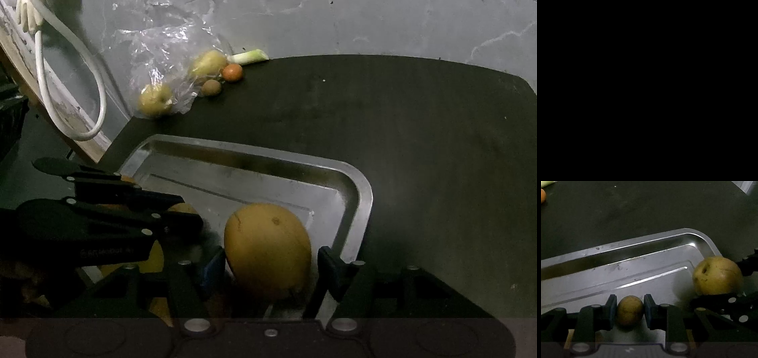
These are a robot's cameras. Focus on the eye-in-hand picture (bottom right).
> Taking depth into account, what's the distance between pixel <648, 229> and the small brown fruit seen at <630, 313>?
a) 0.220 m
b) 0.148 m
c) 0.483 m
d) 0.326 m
b
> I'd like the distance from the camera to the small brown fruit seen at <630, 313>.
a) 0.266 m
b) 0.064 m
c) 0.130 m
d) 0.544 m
c
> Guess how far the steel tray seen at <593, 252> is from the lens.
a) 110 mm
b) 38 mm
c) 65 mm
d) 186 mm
d
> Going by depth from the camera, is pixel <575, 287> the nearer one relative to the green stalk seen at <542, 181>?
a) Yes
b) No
a
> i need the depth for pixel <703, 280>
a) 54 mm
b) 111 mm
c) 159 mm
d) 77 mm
c
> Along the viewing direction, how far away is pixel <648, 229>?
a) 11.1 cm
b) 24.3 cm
b
